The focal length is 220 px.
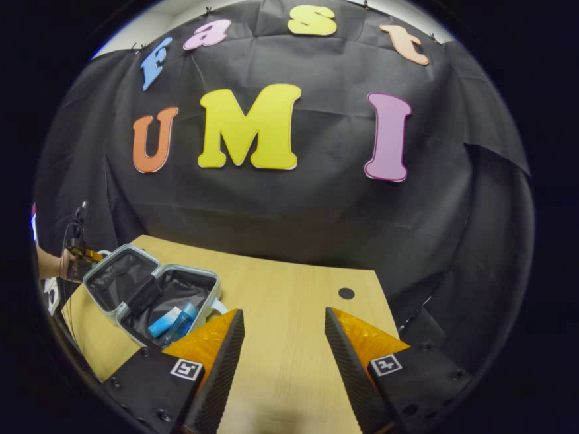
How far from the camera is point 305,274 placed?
689mm

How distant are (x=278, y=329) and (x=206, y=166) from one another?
1.995 feet

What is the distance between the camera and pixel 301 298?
1.891 ft

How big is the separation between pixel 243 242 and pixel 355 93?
70.7 cm

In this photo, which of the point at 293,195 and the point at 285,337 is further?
the point at 293,195

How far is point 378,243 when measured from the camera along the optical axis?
0.721 metres

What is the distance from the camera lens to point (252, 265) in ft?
2.351

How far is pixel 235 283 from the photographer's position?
61.8 cm

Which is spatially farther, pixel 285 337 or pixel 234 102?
pixel 234 102

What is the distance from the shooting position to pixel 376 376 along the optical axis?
54 mm

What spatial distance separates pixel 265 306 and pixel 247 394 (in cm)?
28.7

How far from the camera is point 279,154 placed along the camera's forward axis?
657 mm

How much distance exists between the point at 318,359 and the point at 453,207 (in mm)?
715

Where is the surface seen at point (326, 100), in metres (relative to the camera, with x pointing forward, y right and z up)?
(0.577, 0.116, 0.414)

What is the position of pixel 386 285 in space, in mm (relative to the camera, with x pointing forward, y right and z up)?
(780, 403, -301)

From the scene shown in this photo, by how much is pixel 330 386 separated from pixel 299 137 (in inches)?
29.19

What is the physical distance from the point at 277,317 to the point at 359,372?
0.489 metres

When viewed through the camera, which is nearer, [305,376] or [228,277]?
[305,376]

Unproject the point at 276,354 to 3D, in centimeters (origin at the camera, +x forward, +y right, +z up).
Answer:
(38.5, -2.5, -33.8)

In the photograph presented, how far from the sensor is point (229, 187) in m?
0.712

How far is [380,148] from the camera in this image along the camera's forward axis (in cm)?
60.2
